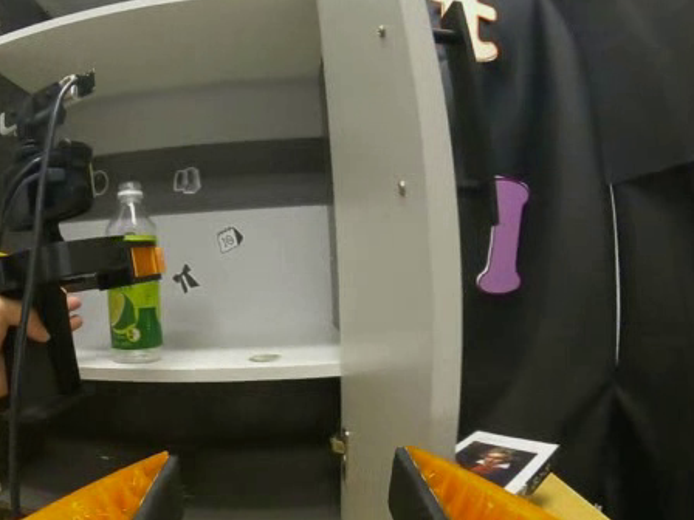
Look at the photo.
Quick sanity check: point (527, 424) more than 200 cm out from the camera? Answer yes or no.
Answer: No.
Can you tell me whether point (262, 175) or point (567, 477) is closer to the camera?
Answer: Point (262, 175).
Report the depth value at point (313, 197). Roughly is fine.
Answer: 73 cm.
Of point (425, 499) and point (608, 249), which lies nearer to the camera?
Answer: Point (425, 499).
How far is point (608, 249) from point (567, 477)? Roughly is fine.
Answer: 66 cm.
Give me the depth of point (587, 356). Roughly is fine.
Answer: 100 cm.
